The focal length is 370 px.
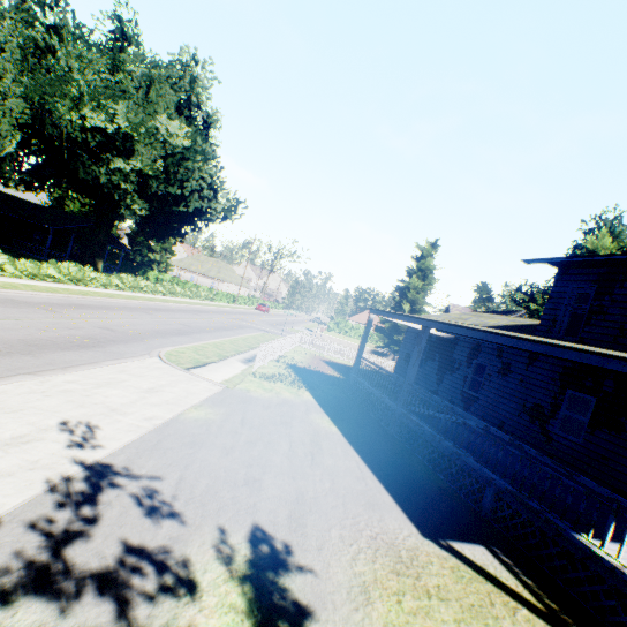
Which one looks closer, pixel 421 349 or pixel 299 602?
pixel 299 602

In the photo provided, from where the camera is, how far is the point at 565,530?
6.73 meters

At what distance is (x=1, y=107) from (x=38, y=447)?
30.8 metres

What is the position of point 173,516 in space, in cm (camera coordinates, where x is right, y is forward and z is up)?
(-209, 539, -304)

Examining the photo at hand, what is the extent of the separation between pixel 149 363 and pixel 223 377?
260 centimetres

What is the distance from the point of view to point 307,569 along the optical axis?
5.11m

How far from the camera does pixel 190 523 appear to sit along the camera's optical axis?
17.6ft

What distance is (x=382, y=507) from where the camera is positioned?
7.61 metres

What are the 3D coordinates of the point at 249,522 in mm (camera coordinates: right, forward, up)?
(-1024, 5789, -3364)

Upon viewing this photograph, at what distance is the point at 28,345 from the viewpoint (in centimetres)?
1097

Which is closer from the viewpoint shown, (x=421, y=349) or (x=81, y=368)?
(x=81, y=368)

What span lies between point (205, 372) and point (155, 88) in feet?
97.0

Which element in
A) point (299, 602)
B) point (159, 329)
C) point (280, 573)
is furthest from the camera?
point (159, 329)

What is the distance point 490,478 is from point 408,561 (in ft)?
12.2

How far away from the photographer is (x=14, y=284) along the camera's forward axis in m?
19.7

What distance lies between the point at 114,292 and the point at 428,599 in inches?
1206

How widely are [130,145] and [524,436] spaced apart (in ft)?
108

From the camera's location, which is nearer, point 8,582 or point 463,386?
point 8,582

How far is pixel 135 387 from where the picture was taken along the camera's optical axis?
9993mm

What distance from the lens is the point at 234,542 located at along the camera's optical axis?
5.24m

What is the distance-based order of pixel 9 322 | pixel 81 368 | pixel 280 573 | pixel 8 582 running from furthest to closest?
pixel 9 322 → pixel 81 368 → pixel 280 573 → pixel 8 582

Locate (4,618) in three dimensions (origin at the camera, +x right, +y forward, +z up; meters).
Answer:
(-2.86, 3.32, -2.83)

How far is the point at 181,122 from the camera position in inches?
1475
